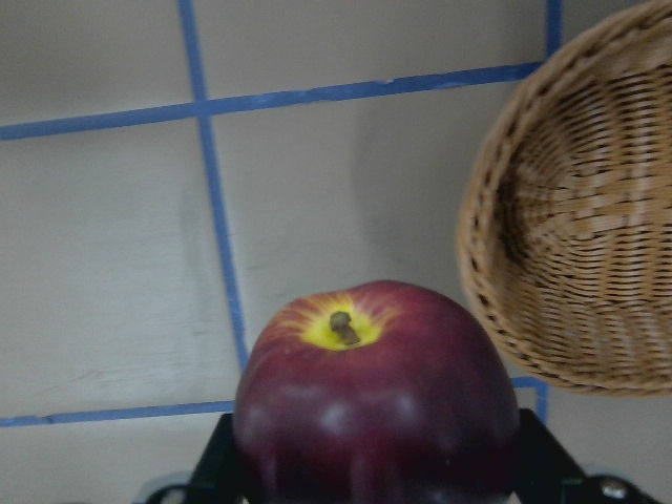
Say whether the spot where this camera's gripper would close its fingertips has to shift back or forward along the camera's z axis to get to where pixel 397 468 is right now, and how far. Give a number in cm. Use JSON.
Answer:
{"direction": "back", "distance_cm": 5.0}

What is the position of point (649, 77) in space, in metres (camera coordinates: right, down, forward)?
(0.198, -0.111, 0.309)

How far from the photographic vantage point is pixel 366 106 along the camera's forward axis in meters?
0.328

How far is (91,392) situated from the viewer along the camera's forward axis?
0.407 meters

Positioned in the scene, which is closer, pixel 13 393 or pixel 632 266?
pixel 632 266

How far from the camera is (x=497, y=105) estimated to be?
326mm

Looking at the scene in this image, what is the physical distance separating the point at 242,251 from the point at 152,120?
0.360 ft

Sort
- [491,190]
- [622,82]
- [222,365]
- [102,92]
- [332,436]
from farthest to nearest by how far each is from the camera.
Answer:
[222,365] → [102,92] → [622,82] → [491,190] → [332,436]

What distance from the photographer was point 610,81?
0.309m

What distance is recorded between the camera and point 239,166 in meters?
0.344

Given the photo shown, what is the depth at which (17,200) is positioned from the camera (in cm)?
35.7

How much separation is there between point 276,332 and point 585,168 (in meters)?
0.276

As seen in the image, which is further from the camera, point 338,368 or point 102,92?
point 102,92

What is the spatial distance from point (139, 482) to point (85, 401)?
0.091 meters

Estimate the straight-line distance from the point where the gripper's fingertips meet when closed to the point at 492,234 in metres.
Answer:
0.194

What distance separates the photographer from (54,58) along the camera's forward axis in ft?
1.068

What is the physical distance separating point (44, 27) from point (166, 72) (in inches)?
3.31

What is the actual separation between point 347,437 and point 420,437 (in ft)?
0.055

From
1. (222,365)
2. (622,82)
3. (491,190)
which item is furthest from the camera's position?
(222,365)

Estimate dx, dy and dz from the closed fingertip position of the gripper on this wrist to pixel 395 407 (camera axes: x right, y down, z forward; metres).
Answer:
(0.001, -0.022, -0.049)

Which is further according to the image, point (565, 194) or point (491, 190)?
point (565, 194)

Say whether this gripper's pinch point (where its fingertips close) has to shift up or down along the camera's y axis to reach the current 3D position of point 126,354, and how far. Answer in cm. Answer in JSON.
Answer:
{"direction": "down", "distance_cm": 2.5}

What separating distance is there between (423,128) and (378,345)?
24.0 centimetres

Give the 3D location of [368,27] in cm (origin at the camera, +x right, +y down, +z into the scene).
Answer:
(1.9, -14.4, 31.3)

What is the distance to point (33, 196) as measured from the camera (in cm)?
35.6

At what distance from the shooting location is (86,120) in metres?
0.337

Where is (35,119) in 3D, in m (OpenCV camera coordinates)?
(-0.211, -0.093, 0.338)
